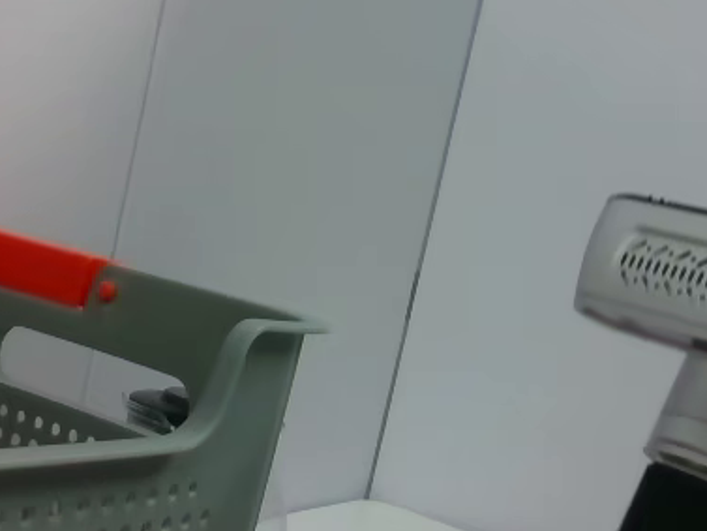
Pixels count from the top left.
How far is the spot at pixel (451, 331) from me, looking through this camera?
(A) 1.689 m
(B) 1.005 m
(B)
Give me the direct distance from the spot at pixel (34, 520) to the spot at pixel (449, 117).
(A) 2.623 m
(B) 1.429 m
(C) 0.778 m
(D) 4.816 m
(C)
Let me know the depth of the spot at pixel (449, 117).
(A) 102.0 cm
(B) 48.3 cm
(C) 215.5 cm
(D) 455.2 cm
(A)
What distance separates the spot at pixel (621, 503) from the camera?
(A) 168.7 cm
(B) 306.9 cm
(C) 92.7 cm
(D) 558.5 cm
(C)
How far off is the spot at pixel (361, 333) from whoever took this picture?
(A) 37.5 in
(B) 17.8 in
(A)
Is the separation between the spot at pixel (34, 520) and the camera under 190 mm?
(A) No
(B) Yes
(A)
